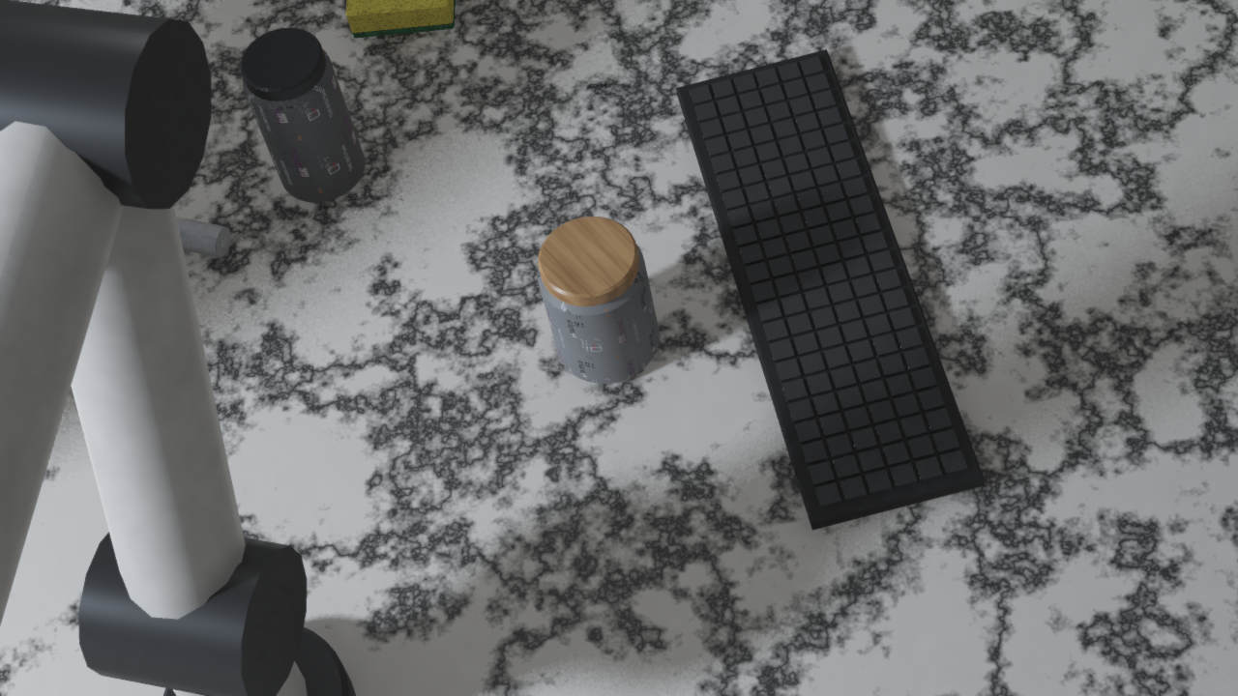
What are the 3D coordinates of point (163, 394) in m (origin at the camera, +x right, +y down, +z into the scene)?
(-0.267, 0.028, 1.368)

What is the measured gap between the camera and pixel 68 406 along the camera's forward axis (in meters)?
1.86

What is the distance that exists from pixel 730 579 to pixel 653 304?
0.743 feet

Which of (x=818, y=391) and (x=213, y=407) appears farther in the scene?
(x=818, y=391)

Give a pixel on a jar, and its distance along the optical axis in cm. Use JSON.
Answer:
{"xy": [598, 300], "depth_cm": 170.9}

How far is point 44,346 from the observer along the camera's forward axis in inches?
47.40

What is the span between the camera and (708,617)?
1677mm

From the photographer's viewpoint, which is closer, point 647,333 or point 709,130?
point 647,333

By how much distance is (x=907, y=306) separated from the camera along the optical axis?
5.863 ft

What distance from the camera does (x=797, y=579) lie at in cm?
168.5

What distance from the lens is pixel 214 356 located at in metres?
1.87

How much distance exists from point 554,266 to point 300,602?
1.081 ft

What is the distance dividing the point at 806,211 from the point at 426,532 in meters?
0.40

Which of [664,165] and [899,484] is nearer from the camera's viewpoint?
[899,484]

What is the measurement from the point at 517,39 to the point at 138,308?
753mm

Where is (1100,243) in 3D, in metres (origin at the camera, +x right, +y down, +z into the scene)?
(0.374, -0.082, 1.813)

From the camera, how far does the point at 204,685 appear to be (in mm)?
1493

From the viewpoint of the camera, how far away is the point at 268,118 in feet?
6.06
